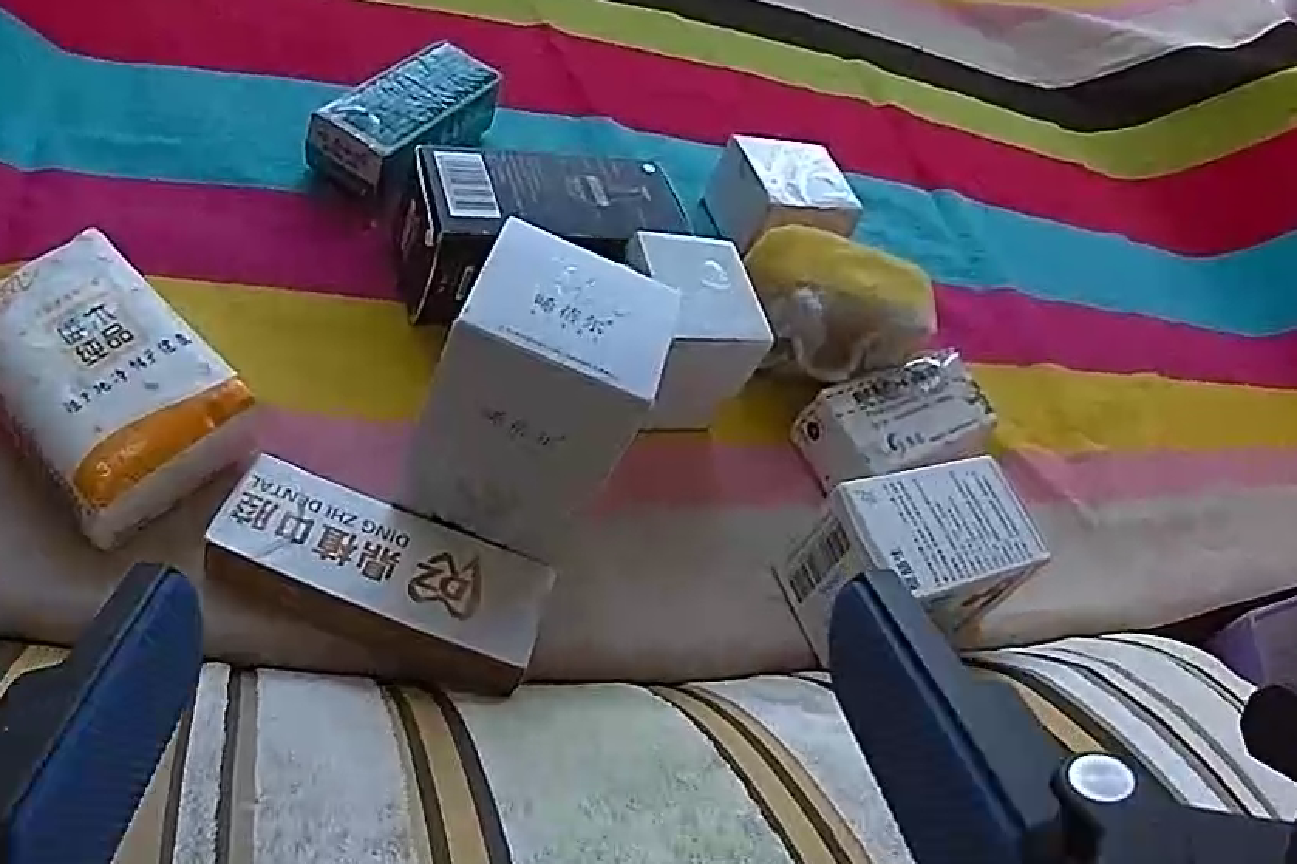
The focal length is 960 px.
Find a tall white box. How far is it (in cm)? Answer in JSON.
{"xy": [544, 387], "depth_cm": 18.4}
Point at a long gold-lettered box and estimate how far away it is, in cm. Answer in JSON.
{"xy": [374, 588], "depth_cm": 20.8}
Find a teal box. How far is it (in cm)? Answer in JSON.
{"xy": [402, 116], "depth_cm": 30.2}
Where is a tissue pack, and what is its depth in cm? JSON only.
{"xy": [96, 382], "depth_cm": 20.8}
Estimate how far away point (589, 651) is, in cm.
23.3
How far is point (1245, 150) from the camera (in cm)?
50.7
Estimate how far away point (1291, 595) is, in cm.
32.9
